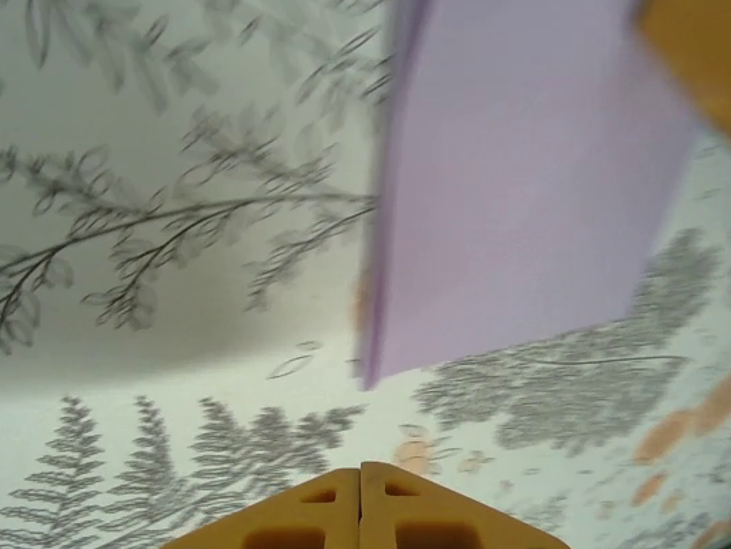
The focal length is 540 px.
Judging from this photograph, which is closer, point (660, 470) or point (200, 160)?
point (200, 160)

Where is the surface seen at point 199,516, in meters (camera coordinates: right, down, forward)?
(-0.039, 0.057, 0.122)

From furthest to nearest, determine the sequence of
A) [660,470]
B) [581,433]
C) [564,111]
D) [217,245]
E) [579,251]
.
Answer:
[660,470] > [581,433] > [579,251] > [564,111] > [217,245]

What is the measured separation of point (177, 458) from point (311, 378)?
33 mm

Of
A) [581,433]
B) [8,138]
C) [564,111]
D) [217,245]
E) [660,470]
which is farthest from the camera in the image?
[660,470]

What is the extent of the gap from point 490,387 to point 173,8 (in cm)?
12.2

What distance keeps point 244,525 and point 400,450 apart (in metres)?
0.084

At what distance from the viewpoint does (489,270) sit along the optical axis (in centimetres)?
13.1

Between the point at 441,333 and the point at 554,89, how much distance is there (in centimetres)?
6.0

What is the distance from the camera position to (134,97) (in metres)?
0.078

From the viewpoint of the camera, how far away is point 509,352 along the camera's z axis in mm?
150

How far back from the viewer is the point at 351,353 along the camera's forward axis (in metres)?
0.122

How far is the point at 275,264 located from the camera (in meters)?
0.102

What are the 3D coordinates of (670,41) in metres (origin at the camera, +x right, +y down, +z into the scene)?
(0.060, -0.046, 0.109)

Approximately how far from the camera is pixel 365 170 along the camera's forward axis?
10.3cm

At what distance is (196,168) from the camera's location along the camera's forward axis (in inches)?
3.43

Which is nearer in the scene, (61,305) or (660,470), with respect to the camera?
(61,305)

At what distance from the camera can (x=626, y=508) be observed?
25.2cm

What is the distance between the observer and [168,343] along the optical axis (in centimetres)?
9.9

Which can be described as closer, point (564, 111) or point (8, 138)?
point (8, 138)

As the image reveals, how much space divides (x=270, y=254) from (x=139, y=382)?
1.37 inches

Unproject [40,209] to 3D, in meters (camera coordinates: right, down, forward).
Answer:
(-0.049, -0.010, 0.079)

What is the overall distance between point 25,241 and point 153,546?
0.079 m
